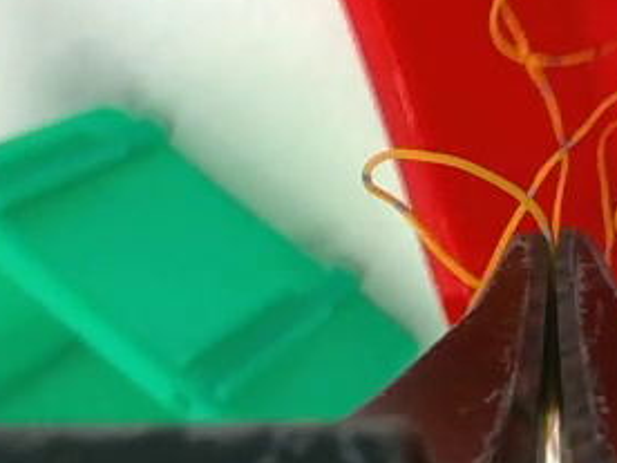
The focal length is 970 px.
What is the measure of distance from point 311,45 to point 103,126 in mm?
83

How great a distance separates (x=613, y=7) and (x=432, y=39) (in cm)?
6.1

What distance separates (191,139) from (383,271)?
3.41 inches

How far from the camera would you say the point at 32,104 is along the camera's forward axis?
412 mm

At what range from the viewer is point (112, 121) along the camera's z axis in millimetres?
358

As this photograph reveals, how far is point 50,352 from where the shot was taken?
0.417 m

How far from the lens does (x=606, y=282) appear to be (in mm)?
114

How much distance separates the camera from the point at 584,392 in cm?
8.4

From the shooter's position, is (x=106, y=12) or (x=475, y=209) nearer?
(x=475, y=209)

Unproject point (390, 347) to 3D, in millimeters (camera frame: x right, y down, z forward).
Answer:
(27, 37, 321)

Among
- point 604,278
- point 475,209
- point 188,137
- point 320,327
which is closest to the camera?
point 604,278

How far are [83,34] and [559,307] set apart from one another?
0.988 feet

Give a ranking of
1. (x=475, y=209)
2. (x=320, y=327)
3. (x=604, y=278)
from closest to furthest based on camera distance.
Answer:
1. (x=604, y=278)
2. (x=475, y=209)
3. (x=320, y=327)

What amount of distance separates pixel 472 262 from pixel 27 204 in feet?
0.527

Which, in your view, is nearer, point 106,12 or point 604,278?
point 604,278

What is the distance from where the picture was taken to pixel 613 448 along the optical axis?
6.9 cm

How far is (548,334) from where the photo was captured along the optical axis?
0.102 m

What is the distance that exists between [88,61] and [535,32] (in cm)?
20.6

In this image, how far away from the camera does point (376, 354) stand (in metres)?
0.316

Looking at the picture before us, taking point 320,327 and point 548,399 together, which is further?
point 320,327

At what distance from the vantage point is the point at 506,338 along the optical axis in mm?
98

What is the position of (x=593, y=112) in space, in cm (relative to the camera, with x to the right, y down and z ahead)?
(7.2, -3.0, 23.9)

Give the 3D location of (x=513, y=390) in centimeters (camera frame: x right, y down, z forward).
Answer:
(1.8, 1.4, 8.6)
